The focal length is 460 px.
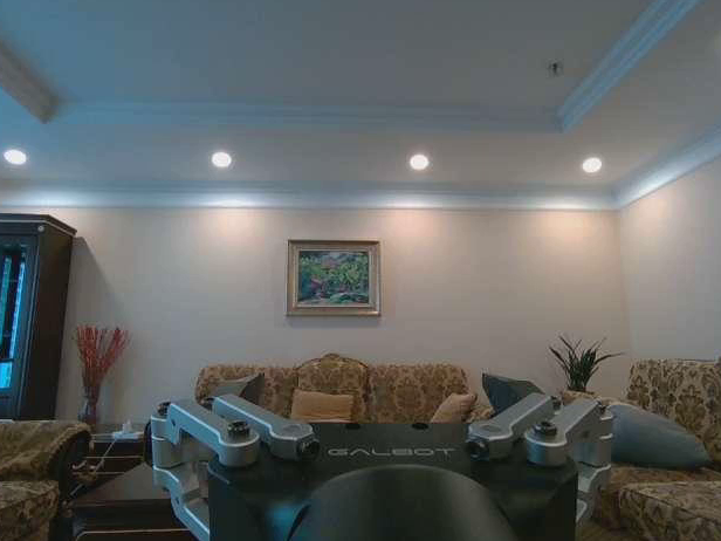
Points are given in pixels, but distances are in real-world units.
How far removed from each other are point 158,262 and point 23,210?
1.261 m

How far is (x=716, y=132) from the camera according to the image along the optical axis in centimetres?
320.3

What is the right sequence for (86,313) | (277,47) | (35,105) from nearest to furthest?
(277,47)
(35,105)
(86,313)

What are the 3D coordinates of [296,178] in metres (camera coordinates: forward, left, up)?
(4.017, 0.560, 0.802)

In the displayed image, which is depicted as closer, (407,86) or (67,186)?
(407,86)

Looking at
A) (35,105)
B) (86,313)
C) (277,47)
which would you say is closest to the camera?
(277,47)

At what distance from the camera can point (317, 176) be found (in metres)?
3.998

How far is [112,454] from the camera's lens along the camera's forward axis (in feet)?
9.041

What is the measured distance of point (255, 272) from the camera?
154.43 inches

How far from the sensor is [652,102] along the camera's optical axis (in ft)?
9.603

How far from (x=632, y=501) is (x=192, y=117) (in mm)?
3172

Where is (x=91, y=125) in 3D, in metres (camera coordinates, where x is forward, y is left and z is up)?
(3.093, 1.837, 0.989)

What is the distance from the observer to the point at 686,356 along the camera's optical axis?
10.796ft

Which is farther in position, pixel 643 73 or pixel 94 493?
pixel 643 73

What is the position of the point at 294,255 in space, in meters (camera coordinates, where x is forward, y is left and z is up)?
(3.967, 0.574, 0.124)

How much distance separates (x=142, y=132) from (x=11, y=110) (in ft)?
2.527

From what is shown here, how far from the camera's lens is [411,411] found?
3408 millimetres

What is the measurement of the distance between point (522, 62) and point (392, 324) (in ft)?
7.149

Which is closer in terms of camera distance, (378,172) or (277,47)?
(277,47)

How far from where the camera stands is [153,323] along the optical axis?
3763 millimetres

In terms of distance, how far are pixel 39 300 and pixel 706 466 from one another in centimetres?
427.2

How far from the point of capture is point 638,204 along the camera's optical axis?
402.2 centimetres

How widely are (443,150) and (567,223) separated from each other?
59.52 inches
